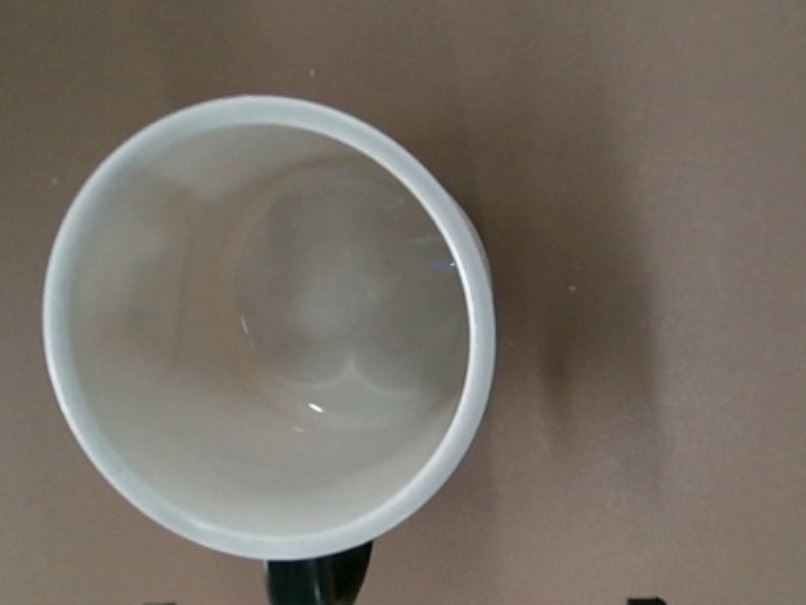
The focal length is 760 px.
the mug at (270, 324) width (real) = 0.099 meters.
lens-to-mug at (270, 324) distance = 0.242 meters.
